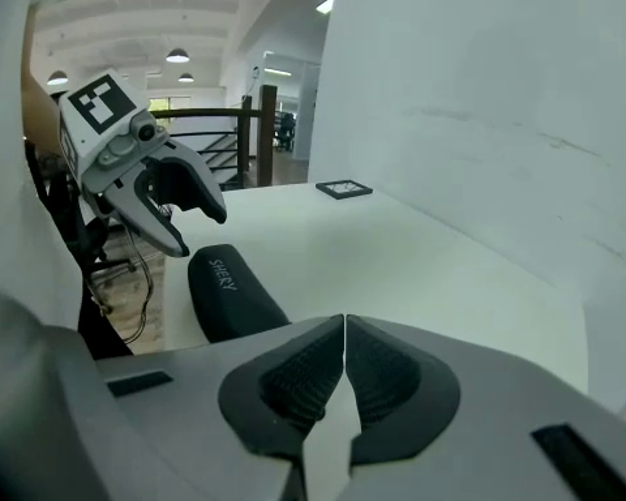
please estimate depth for point 291,171
A rough figure will do.
389 cm
please estimate depth for point 217,69
A rough figure will do.
326 cm
please estimate depth for point 485,227
A rough figure will do.
36 cm
please estimate depth for point 458,222
A rough figure will do.
42 cm
please estimate depth for point 399,258
A rough figure will do.
33 cm
